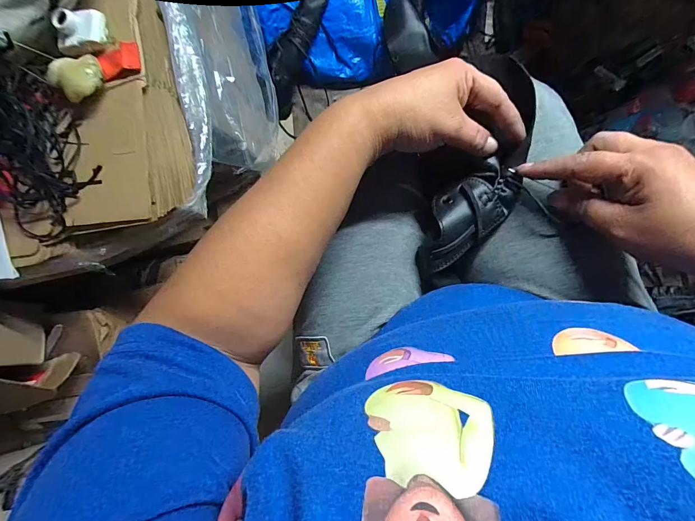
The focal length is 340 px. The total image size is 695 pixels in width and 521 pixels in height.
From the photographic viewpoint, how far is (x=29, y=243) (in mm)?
315

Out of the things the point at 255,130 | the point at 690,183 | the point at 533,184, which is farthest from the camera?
the point at 255,130

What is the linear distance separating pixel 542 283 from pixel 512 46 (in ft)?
2.006

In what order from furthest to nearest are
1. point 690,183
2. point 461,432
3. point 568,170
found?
point 568,170 > point 690,183 > point 461,432

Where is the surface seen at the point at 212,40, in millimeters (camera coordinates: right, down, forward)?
(-164, -268, 415)

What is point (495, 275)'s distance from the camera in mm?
313

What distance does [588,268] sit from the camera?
0.282 metres

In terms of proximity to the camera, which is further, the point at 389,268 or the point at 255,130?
the point at 255,130

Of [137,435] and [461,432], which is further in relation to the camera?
[137,435]

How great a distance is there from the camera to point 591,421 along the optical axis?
0.398 ft

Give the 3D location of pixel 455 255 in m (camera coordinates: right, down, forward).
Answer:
(0.094, -0.004, 0.298)

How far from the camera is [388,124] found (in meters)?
0.233

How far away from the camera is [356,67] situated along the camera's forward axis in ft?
2.300

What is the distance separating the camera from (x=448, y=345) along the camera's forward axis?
0.201 metres

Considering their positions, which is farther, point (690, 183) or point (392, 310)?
point (392, 310)

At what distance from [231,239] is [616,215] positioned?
10.10 inches

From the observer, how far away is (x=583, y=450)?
11.6cm

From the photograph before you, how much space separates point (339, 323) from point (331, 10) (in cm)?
62.0

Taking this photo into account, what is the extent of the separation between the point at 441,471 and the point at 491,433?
25mm

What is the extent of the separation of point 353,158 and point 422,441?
0.564 feet

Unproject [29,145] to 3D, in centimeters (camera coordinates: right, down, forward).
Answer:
(-28.2, -10.2, 30.3)

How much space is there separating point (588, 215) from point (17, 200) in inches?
18.86

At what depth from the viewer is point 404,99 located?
231mm
